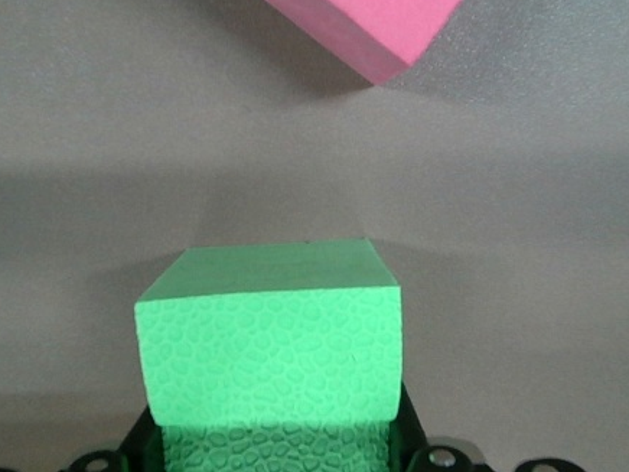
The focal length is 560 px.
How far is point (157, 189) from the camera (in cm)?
18.2
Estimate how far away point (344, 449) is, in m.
0.131
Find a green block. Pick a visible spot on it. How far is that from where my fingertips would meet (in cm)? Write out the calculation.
Where the fingertips would meet: pixel (282, 406), depth ~ 16.4 cm
Green block: pixel (279, 334), depth ~ 12.8 cm
Forward = object depth - fingertip depth = 12.8 - 16.4 = -3.6 cm
Right of the fingertips ~ 0.2 cm
Down from the fingertips ~ -3.0 cm
Distance = sqrt(forward**2 + right**2 + down**2) = sqrt((-3.6)**2 + 0.2**2 + (-3.0)**2) = 4.7 cm
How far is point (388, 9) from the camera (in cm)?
12.0
